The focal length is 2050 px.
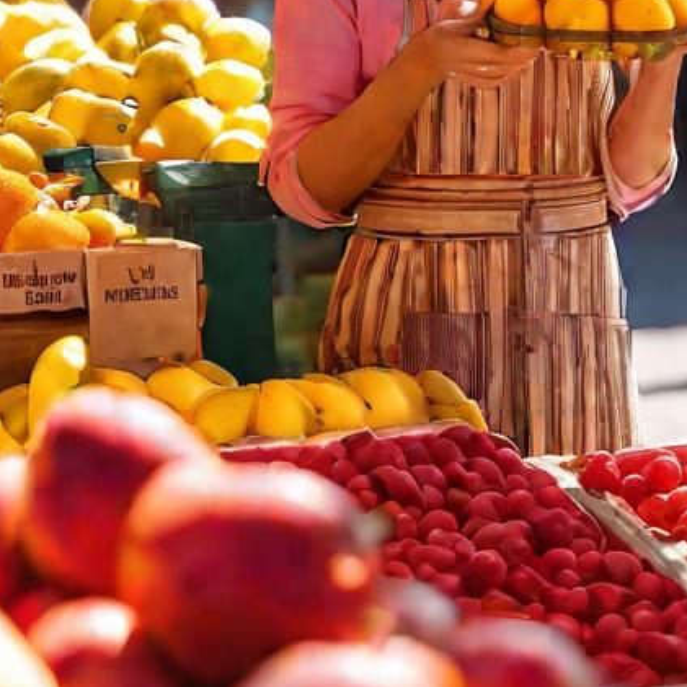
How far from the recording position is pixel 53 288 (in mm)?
3592

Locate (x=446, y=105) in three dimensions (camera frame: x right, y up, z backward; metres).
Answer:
(0.18, 0.43, -3.68)

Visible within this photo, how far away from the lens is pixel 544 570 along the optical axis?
111 inches

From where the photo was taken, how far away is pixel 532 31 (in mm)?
3301

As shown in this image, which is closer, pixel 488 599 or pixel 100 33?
pixel 488 599

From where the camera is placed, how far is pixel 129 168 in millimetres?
4206

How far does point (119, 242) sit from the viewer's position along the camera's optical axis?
3.74 metres

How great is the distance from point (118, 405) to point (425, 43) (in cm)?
191

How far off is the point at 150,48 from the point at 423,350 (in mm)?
1607

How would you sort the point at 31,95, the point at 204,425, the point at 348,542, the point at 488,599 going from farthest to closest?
the point at 31,95 > the point at 204,425 > the point at 488,599 > the point at 348,542

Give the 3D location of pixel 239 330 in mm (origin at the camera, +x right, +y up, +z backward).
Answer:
(-198, 26, -3934)

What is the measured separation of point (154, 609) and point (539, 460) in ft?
7.04

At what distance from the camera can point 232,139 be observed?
4.44m

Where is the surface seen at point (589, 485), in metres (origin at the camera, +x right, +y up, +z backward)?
(0.40, -0.23, -3.37)

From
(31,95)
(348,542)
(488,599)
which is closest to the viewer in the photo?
(348,542)

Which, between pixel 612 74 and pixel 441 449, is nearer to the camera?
pixel 441 449

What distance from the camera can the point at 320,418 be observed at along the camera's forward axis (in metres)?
3.52

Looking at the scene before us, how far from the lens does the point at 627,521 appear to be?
3.18 metres

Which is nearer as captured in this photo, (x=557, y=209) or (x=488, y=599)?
(x=488, y=599)

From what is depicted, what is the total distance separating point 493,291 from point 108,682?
2375mm

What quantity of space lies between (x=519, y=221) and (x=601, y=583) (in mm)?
1093

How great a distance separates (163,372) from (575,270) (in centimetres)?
78

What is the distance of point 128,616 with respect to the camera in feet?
5.04
